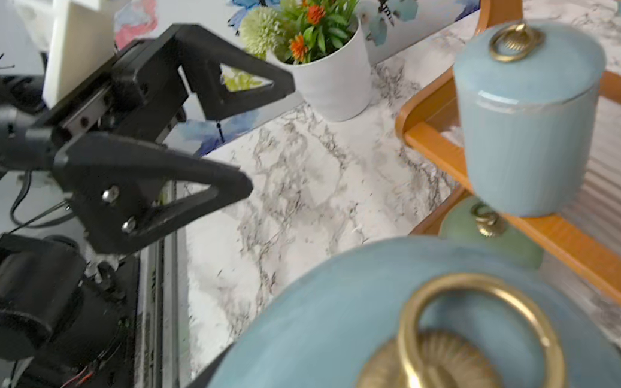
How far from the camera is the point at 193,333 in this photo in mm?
501

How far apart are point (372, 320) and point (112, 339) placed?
0.51 meters

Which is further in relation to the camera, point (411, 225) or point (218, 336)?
point (218, 336)

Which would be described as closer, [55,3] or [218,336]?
[55,3]

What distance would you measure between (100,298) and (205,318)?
116mm

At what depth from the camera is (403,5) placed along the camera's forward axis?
2.253ft

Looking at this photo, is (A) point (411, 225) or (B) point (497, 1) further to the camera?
(A) point (411, 225)

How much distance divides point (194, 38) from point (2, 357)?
34.1cm

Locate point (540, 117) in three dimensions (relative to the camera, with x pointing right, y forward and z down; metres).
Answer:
(0.110, 0.172, -0.034)

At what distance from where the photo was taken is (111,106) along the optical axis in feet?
0.84

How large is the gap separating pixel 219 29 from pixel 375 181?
34.9 centimetres

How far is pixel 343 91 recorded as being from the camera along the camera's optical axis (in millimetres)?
558

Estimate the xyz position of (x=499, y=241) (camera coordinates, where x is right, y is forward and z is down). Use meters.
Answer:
(0.136, 0.273, 0.032)

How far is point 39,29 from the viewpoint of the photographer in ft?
0.74

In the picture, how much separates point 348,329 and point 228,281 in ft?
1.54

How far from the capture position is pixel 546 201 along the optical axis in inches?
8.33

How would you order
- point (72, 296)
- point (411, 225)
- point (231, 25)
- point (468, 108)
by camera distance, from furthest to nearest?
point (231, 25) → point (72, 296) → point (411, 225) → point (468, 108)

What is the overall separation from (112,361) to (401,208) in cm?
33.6

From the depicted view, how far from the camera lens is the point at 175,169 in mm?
219

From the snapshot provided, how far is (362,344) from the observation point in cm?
6.4

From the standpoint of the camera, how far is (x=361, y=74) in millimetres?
556

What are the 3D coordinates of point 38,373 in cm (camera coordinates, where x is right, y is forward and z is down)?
(-25.7, 50.6, 16.1)

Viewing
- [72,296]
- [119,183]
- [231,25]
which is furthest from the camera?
[231,25]
